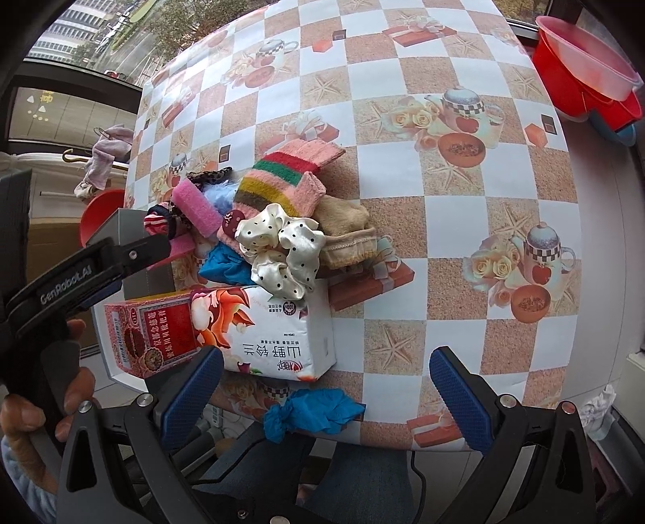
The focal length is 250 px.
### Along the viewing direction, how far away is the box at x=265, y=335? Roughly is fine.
about 22 cm

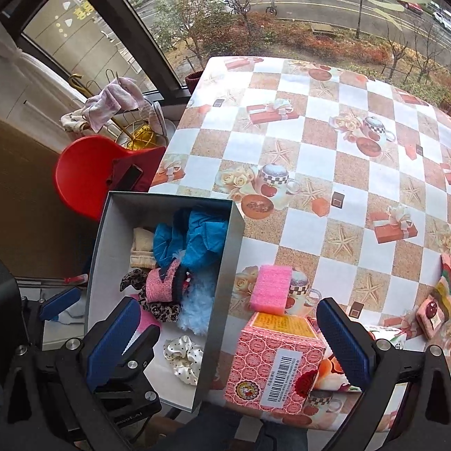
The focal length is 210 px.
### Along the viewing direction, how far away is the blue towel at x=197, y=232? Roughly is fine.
about 26 cm

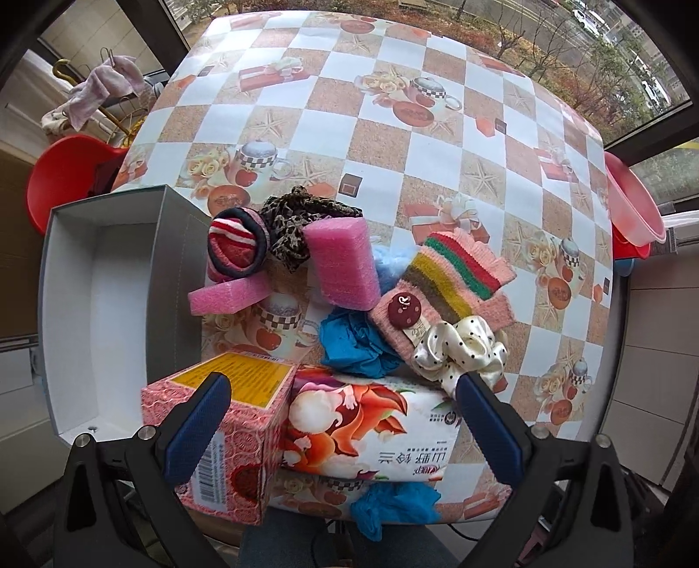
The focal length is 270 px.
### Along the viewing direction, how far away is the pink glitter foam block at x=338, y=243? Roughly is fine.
about 18 cm

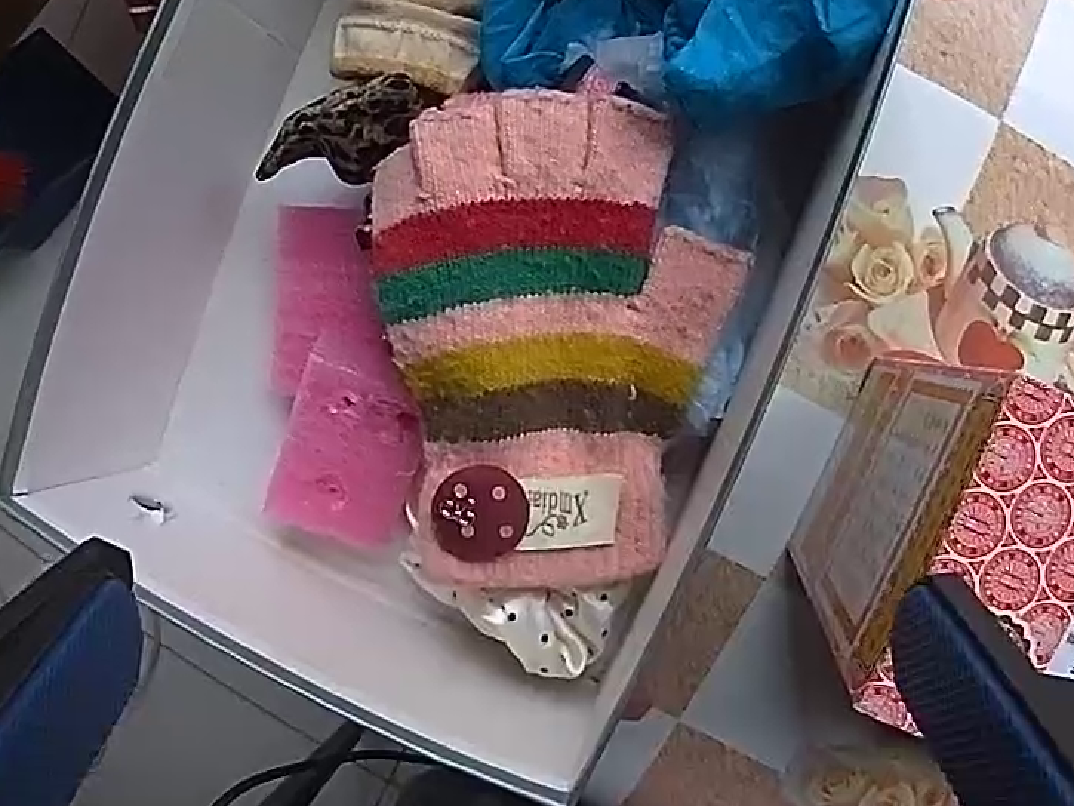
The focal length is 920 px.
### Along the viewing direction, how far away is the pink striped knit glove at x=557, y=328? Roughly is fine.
about 26 cm

